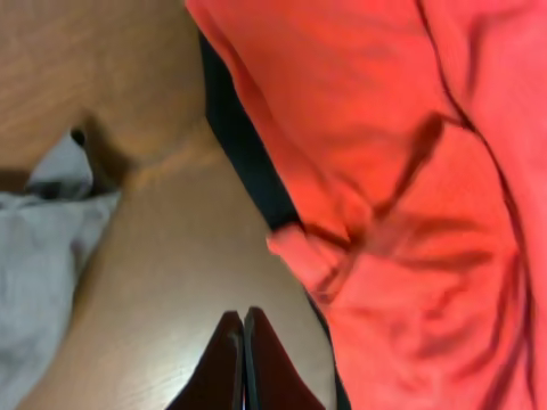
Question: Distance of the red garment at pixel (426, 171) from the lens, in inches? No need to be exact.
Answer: 9

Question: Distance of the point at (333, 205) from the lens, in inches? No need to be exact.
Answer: 9

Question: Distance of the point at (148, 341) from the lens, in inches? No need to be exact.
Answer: 9

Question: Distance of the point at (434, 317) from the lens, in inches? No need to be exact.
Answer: 9

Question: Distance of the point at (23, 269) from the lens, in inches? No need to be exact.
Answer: 9

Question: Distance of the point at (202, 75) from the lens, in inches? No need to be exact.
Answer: 9

